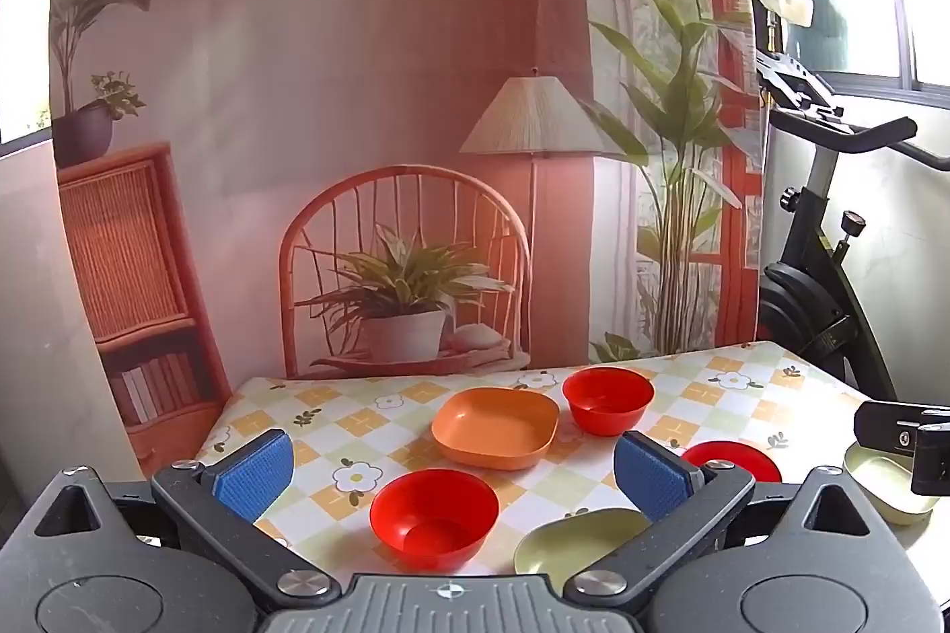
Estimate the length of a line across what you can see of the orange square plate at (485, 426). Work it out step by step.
Real size ≈ 15.0 cm
Edges: (432, 423), (554, 433)
Size in the image = √((554 − 432)² + (433 − 423)²) = 122 px
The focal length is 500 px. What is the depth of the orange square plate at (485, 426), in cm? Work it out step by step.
Depth = focal length × real size ÷ size in the image = 500 × 15.0 ÷ 122 = 61.5 cm
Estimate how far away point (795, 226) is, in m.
0.885
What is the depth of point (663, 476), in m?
0.105
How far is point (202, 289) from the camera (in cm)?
73.4
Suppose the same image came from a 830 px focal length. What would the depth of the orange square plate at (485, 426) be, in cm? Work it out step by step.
Depth = focal length × real size ÷ size in the image = 830 × 15.0 ÷ 122 = 102.0 cm
